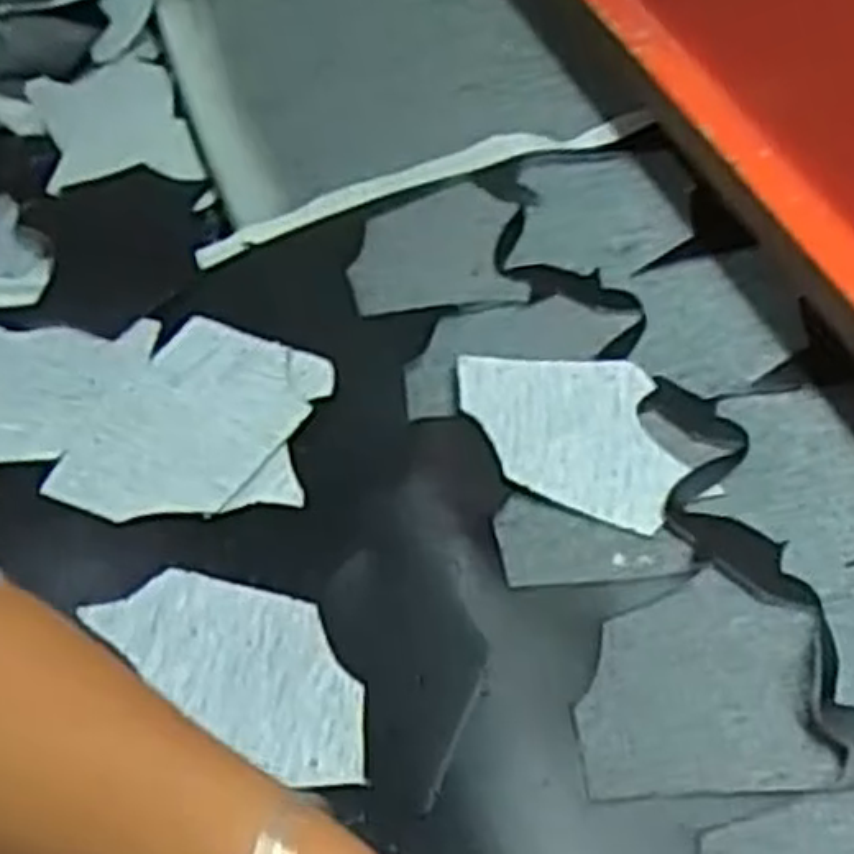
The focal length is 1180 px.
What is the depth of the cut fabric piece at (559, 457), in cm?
59.9
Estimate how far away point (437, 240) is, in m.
0.69
